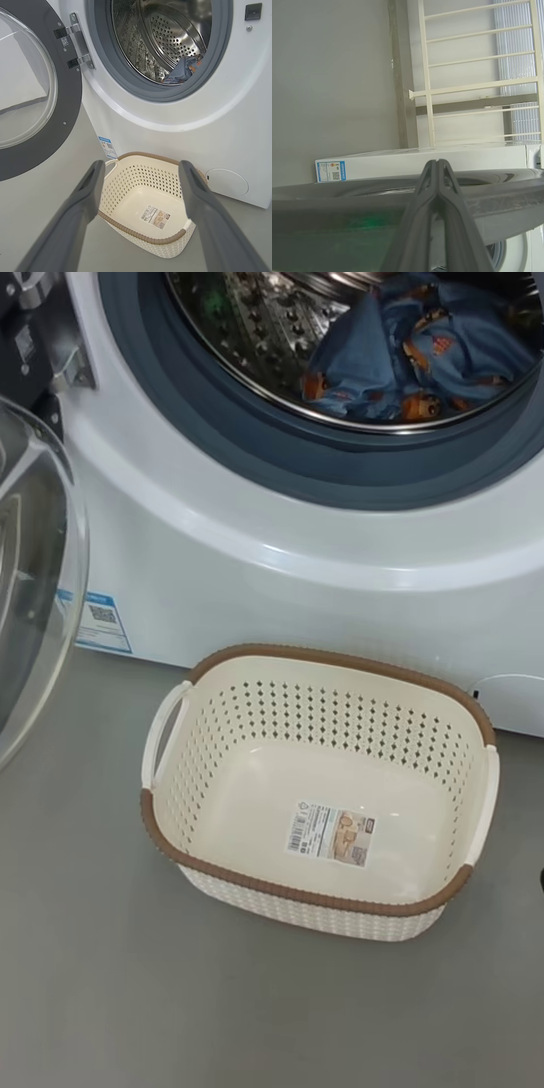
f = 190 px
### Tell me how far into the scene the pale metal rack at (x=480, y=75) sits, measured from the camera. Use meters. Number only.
1.124

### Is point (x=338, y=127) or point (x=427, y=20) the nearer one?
point (x=338, y=127)

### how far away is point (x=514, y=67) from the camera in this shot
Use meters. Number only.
1.044

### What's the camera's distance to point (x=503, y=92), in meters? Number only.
1.069

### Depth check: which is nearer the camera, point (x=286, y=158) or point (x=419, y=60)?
point (x=286, y=158)

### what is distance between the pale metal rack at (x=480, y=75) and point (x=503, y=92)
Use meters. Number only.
0.186

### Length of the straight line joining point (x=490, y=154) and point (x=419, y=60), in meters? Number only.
1.017

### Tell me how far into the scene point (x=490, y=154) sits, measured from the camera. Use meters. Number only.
0.449

